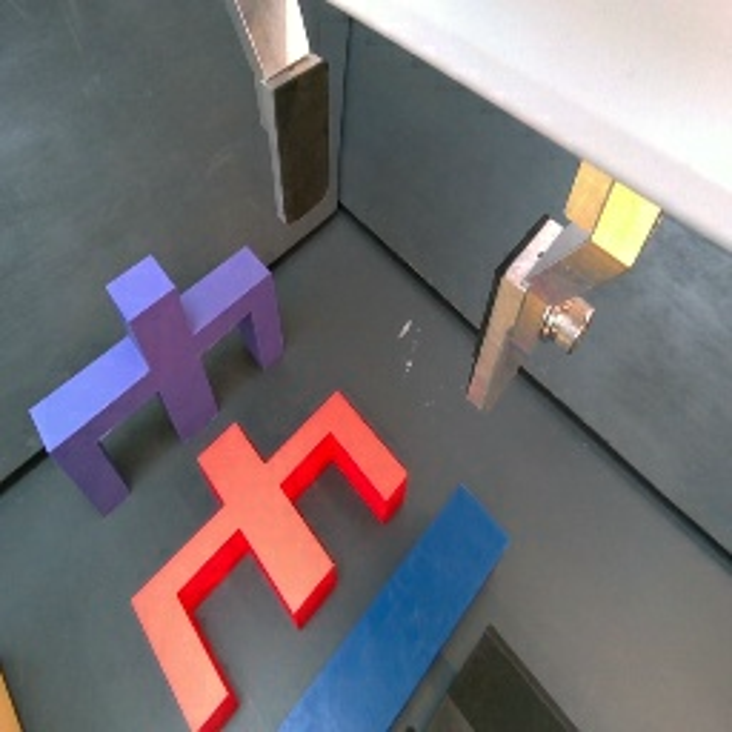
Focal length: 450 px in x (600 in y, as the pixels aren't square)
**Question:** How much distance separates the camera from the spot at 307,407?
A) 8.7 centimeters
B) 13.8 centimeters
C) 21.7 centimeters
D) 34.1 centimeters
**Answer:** D)

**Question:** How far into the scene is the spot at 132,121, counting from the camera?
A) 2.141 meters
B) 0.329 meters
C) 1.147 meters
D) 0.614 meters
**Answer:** B)

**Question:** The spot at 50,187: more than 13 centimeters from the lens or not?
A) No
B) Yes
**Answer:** B)

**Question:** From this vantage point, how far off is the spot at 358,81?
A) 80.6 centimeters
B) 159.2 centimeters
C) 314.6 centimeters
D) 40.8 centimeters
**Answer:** D)

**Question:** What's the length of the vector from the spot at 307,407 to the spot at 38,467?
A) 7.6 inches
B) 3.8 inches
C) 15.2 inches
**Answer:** A)

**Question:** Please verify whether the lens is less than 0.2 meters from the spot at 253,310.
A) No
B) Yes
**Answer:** A)

